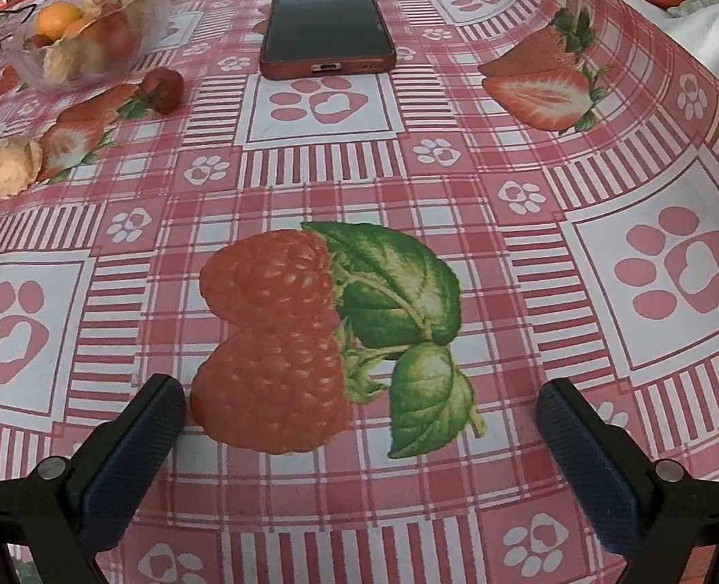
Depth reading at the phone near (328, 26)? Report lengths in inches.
Around 8.5 in.

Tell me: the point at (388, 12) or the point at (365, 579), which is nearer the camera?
The point at (365, 579).

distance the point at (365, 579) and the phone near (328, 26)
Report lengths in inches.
Around 10.4 in.

